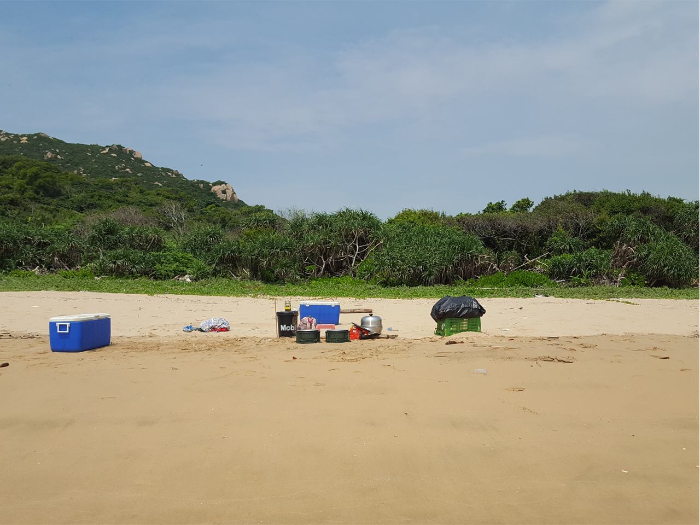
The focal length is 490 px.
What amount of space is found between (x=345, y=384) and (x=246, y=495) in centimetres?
199

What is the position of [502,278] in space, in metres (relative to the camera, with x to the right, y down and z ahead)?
(5.43, 0.58, 17.50)

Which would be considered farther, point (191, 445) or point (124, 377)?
point (124, 377)

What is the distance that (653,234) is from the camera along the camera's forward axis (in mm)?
19266

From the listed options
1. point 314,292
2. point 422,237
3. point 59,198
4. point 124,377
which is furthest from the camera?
point 59,198

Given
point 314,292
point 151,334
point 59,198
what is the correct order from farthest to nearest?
point 59,198 → point 314,292 → point 151,334

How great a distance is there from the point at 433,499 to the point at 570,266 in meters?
17.2

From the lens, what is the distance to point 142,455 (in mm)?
3463

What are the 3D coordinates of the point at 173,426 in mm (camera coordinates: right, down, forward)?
(-1412, 1311, 3928)

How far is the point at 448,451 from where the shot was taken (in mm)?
3523

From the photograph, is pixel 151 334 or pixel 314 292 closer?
pixel 151 334

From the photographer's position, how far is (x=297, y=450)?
3527 mm

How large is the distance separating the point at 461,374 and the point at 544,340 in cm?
268

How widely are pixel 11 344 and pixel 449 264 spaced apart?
13.6m

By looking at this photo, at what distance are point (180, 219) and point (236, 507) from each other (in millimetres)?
36424

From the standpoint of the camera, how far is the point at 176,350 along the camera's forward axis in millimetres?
6762

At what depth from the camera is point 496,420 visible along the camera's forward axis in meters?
4.03

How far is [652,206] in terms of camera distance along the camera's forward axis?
2370cm

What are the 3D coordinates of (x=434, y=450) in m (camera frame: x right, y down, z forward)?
(0.61, 1.36, 3.54)

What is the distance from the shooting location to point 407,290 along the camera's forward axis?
15.4 meters

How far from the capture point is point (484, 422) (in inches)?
157

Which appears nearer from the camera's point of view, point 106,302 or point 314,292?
point 106,302

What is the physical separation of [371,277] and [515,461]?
14.9 meters
